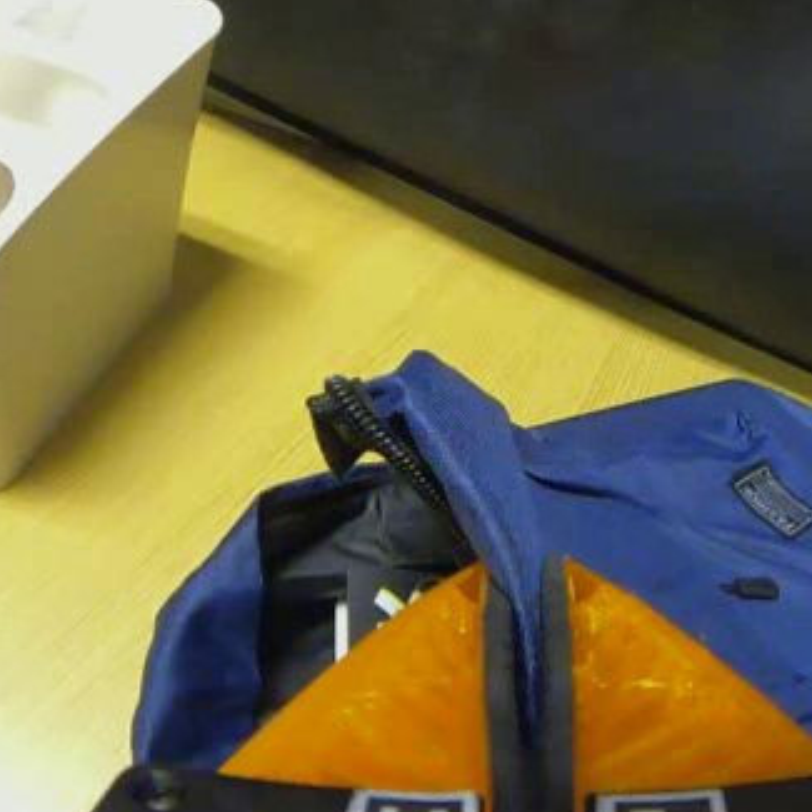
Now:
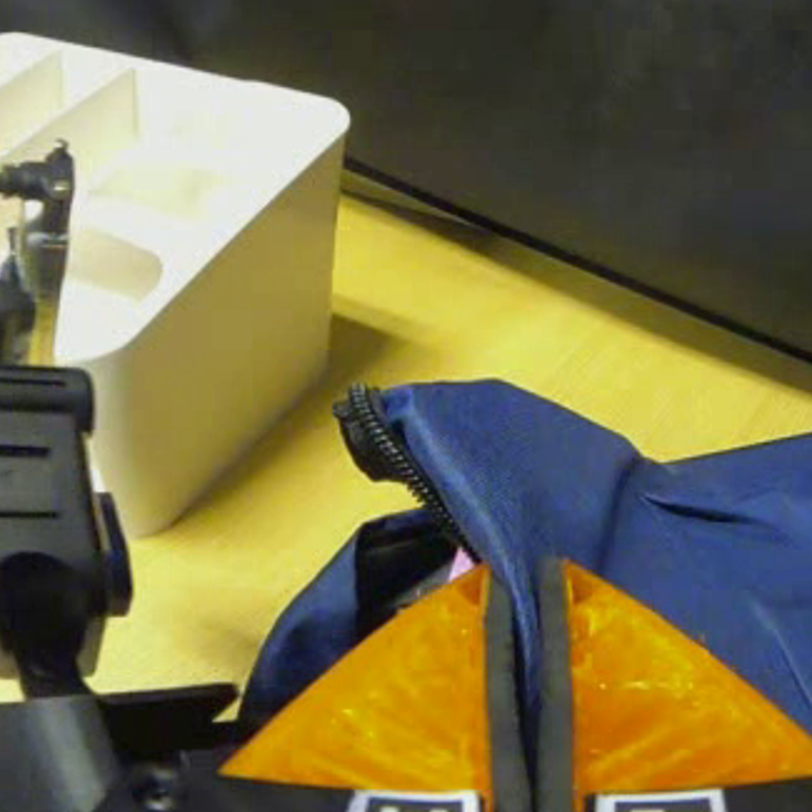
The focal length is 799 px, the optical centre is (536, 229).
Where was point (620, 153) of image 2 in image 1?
[489, 80]
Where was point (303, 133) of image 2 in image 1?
[170, 36]
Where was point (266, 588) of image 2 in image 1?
[120, 552]
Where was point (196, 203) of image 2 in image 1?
[44, 108]
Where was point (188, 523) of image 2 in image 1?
[36, 477]
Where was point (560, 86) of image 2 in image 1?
[436, 5]
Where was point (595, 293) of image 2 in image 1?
[441, 223]
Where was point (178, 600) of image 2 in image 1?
[32, 561]
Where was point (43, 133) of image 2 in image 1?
out of view
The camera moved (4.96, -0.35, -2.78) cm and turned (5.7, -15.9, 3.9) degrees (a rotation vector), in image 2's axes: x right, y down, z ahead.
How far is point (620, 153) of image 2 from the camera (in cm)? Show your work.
Match in image 1: (489, 80)
Lens distortion: too large to triangulate
Depth ≈ 53.6 cm
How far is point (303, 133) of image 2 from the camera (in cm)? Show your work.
Match in image 1: (170, 36)
Lens distortion: too large to triangulate
Depth ≈ 45.7 cm
